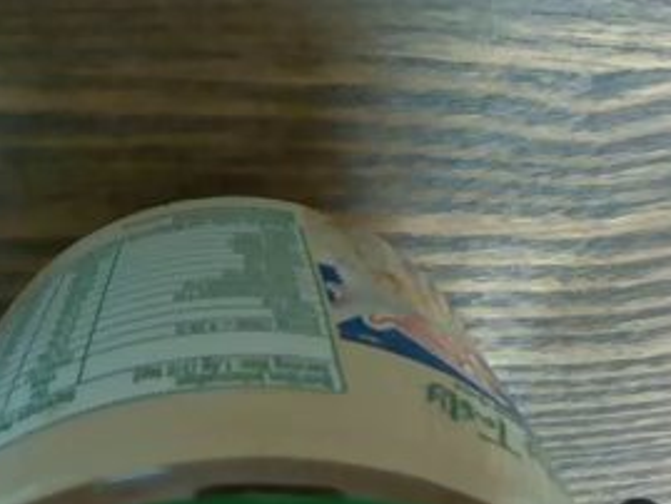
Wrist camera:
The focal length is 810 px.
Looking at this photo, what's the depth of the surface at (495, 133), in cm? 10.6 centimeters.
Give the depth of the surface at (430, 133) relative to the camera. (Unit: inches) 4.1 inches.
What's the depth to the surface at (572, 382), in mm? 122 millimeters.
